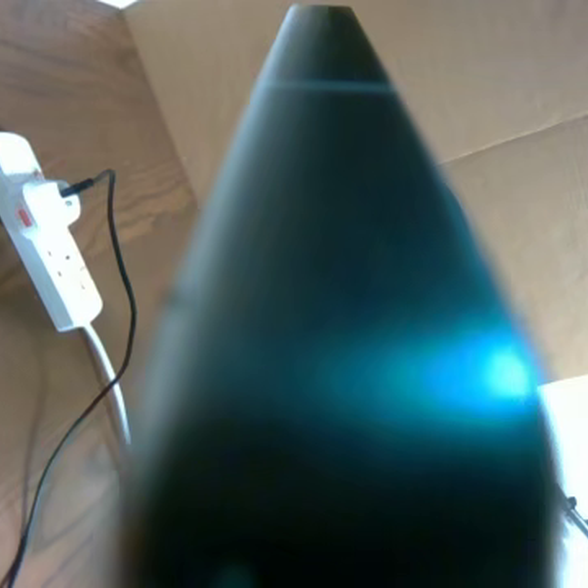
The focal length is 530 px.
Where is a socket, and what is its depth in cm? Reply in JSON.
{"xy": [38, 214], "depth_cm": 50.1}
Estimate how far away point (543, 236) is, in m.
0.83
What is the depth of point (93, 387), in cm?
58.4
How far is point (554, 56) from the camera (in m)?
0.75
